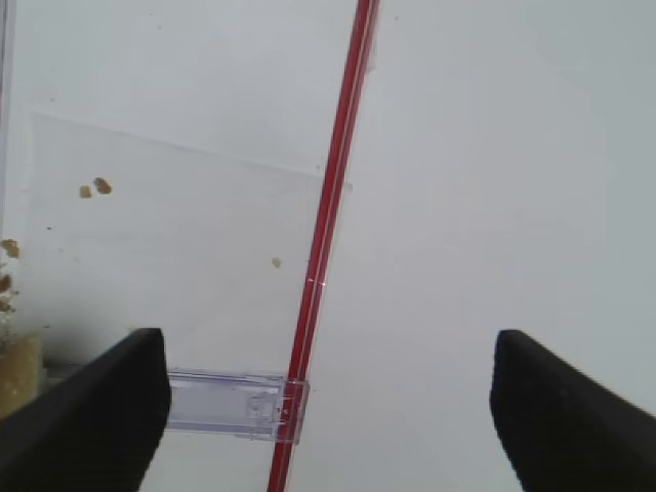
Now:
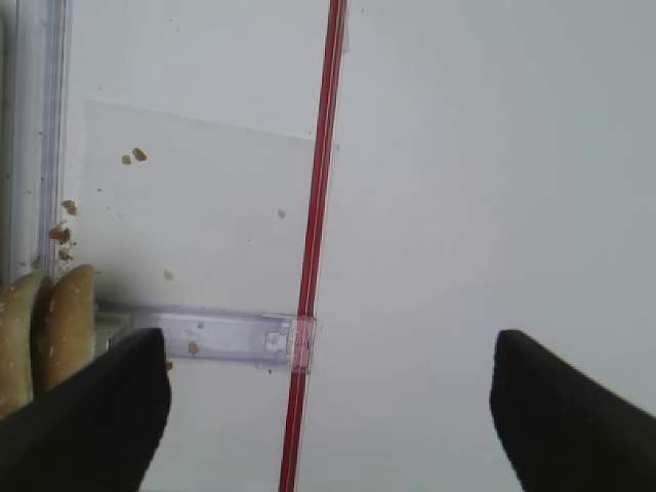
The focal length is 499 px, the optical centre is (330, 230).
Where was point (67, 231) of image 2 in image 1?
[7, 278]
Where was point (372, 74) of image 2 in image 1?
[398, 102]
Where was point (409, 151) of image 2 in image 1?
[433, 195]
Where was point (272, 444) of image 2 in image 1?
out of view
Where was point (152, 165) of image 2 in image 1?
[117, 199]
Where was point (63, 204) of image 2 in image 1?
[2, 244]
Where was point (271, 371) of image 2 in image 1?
[252, 439]
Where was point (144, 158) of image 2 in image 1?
[108, 190]
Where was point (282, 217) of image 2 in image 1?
[277, 267]
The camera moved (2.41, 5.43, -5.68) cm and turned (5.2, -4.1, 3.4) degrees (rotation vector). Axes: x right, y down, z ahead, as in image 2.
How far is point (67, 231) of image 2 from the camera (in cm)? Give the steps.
Same point in image 1: (7, 278)
Lens distortion: small
Without the rotation = (7, 278) rotated by (-5.2, 4.1, -3.4) degrees = (56, 339)
Shift in y = 339 - 231 = 108 px
Pixels from centre = 339 - 230 = 109 px
Depth = (focal length * move down - pixels from centre * move ahead) / shift = (499 * 5.43 - 109 * (-5.68)) / 108 = (2709.57 - (-619.12)) / 108 = 3328.69 / 108 = 30.8 cm
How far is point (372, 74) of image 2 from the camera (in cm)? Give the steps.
Same point in image 1: (398, 102)
Lens distortion: small
Without the rotation = (398, 102) rotated by (-5.2, 4.1, -3.4) degrees = (427, 143)
Shift in y = 143 - 74 = 69 px
Pixels from centre = 143 - 230 = -87 px
Depth = (focal length * move down - pixels from centre * move ahead) / shift = (499 * 5.43 - (-87) * (-5.68)) / 69 = (2709.57 - 494.16) / 69 = 2215.41 / 69 = 32.1 cm
